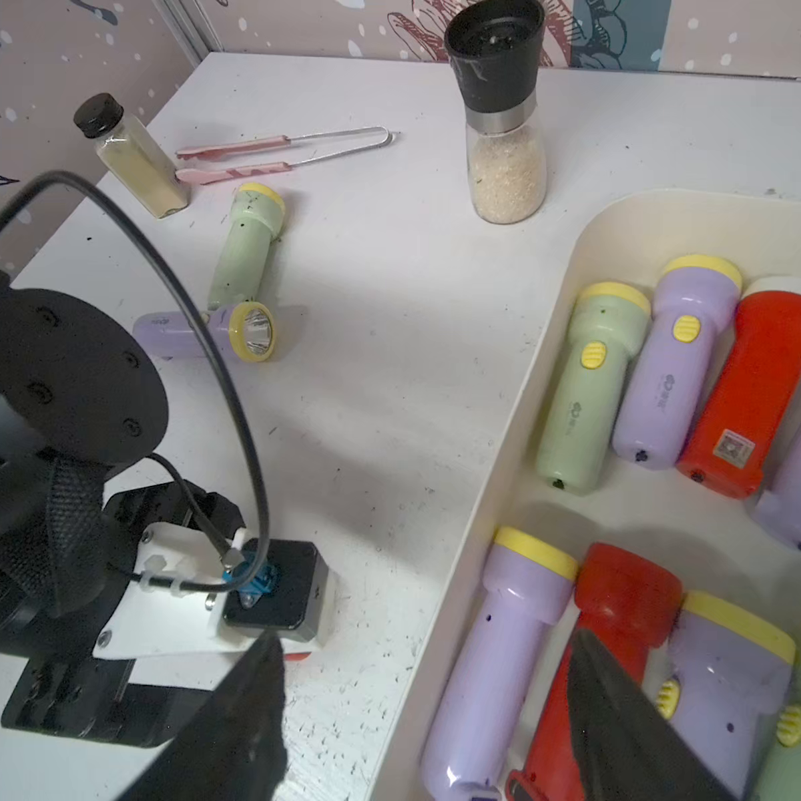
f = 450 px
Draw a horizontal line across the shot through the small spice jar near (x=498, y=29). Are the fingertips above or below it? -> Below
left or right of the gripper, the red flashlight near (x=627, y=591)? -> Right
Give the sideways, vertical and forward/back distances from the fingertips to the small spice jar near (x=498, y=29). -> Right: 4.3 centimeters, up: 15.6 centimeters, forward: 29.3 centimeters
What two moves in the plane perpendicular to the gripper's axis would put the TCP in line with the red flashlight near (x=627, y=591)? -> Right: 9.3 centimeters, down: 8.2 centimeters
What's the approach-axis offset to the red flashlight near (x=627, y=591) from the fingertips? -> About 8.9 centimeters
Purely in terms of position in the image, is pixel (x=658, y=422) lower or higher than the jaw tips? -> Higher
